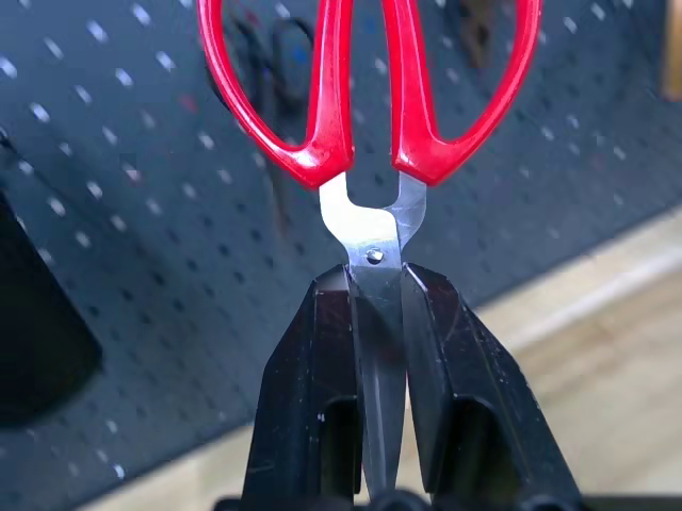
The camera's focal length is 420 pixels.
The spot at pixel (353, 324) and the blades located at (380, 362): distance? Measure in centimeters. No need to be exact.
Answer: 3 centimetres
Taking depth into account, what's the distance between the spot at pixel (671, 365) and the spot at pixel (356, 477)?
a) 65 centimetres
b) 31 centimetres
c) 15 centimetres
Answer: b) 31 centimetres
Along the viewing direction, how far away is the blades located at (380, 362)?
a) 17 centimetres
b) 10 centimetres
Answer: b) 10 centimetres
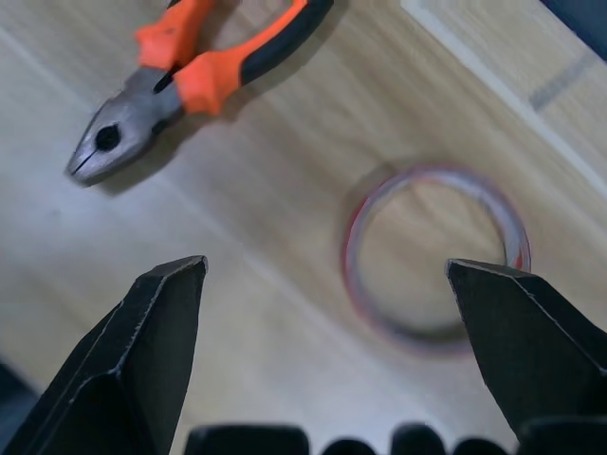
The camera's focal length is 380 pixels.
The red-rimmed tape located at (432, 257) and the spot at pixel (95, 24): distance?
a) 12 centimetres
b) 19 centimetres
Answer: b) 19 centimetres
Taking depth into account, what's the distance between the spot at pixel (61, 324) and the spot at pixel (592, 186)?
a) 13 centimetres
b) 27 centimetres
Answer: b) 27 centimetres
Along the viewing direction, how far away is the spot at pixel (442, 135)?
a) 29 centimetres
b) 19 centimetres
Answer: b) 19 centimetres
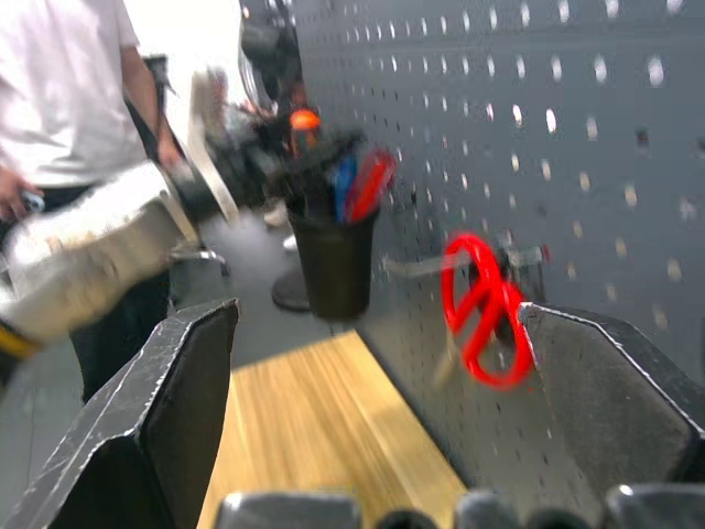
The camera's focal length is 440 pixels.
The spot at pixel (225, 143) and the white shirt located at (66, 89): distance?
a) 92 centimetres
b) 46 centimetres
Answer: a) 92 centimetres
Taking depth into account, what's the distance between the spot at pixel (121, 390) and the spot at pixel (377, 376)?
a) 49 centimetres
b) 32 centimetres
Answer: a) 49 centimetres
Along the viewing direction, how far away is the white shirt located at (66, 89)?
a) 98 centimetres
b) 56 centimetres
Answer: a) 98 centimetres
